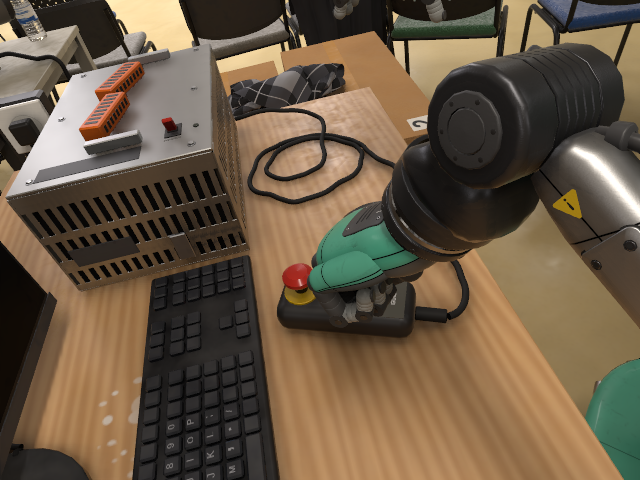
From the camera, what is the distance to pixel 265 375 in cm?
49.5

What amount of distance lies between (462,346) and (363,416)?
0.133 m

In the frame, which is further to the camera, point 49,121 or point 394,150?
point 394,150

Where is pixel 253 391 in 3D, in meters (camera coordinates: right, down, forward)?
(-0.069, 0.157, 0.471)

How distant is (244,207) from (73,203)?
244mm

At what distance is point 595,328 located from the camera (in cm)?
130.5

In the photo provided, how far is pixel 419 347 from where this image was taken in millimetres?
503

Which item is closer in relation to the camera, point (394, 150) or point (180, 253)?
point (180, 253)

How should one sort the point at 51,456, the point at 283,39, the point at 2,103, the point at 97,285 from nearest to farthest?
1. the point at 51,456
2. the point at 97,285
3. the point at 2,103
4. the point at 283,39

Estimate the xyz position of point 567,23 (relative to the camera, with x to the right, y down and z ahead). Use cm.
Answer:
(95.3, -83.3, 174.9)

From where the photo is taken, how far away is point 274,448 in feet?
1.428

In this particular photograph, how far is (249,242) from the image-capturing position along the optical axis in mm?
674

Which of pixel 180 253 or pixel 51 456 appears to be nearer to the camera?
pixel 51 456

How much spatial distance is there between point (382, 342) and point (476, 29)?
173.8cm

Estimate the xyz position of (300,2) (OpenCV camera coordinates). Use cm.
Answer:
(-8.9, -108.7, 207.9)

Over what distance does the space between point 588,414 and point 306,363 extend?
2.332ft

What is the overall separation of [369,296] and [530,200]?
0.129 meters

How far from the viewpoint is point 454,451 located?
419mm

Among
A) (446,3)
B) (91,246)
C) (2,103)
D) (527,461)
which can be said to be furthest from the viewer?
(446,3)

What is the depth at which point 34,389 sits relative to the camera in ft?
1.786

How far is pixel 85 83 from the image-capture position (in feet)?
2.512

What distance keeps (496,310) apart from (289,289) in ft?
0.787

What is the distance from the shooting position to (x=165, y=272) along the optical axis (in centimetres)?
65.6
